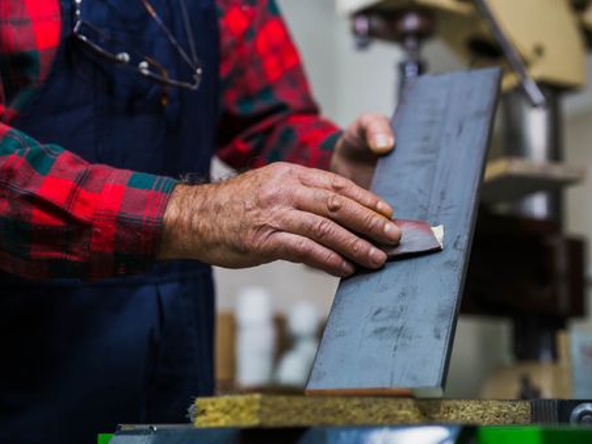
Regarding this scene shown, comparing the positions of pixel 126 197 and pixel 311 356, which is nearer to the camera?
pixel 126 197

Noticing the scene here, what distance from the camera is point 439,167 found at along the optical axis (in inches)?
37.9

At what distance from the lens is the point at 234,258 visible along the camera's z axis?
831 mm

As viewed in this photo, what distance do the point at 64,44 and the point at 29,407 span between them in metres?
0.42

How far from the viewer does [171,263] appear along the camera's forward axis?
3.67ft

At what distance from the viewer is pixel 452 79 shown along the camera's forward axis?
109 cm

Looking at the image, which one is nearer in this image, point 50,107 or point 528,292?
point 50,107

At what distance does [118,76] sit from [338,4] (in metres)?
0.66

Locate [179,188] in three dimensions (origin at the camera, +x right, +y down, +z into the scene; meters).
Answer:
(-0.11, -0.03, 0.85)

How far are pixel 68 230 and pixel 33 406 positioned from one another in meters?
0.28

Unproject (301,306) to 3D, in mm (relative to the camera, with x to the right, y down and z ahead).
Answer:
(14, 227, 2410)

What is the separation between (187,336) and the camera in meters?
1.12

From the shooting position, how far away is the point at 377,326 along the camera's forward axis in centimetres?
77

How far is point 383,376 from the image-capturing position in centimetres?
70

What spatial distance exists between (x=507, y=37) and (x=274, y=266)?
143cm

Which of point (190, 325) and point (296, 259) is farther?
point (190, 325)

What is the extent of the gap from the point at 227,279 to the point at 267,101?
137cm

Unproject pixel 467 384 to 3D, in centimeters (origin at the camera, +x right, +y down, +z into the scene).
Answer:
(43, 41, 226)

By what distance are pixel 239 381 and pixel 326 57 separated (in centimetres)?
114

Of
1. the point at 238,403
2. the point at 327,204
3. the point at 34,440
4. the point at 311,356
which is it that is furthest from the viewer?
the point at 311,356

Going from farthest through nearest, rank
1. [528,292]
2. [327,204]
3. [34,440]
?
[528,292] > [34,440] > [327,204]

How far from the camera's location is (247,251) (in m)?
0.82

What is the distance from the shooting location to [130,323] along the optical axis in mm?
1053
